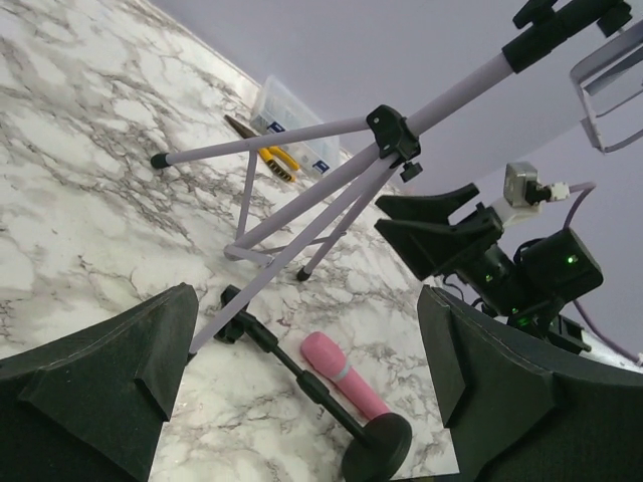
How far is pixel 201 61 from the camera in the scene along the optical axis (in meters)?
0.689

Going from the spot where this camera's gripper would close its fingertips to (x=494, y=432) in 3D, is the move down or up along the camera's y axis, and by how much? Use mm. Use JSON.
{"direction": "down", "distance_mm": 23}

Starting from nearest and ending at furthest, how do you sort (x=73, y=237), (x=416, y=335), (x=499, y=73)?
(x=499, y=73) < (x=73, y=237) < (x=416, y=335)

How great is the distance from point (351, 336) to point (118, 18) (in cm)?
61.4

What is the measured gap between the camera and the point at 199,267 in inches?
19.60

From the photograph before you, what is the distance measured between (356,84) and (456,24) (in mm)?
222

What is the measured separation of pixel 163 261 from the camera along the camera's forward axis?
46.3 centimetres

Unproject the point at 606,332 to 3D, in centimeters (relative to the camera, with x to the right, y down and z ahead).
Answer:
(58.4, 18.0, 80.8)

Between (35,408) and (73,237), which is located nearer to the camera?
(35,408)

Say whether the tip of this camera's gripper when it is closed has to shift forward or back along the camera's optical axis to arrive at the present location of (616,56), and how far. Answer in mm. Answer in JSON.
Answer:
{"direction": "forward", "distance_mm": 111}

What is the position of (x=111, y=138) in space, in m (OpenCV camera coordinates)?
(-0.264, -0.133, 0.482)

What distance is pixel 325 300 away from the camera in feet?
2.166

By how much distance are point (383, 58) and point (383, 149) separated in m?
0.532

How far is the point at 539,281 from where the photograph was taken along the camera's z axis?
1.377ft

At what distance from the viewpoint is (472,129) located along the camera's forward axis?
971 mm

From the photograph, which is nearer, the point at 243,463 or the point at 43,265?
the point at 43,265

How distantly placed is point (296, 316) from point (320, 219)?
0.262 metres

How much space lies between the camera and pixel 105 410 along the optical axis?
3.49 inches

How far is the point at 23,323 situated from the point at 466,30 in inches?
32.83

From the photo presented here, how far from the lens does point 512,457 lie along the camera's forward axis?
0.260ft

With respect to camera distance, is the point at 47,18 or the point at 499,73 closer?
the point at 499,73

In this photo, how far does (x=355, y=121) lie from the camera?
374 mm

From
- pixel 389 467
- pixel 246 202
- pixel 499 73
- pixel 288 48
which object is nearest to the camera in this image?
pixel 499 73

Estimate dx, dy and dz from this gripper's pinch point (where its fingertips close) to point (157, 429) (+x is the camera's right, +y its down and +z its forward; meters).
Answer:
(-0.043, 0.036, -0.033)

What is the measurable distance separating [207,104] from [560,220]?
84.0cm

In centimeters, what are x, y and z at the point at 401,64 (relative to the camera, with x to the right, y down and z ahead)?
(15.8, -37.3, 80.6)

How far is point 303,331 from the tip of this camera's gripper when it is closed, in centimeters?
45.5
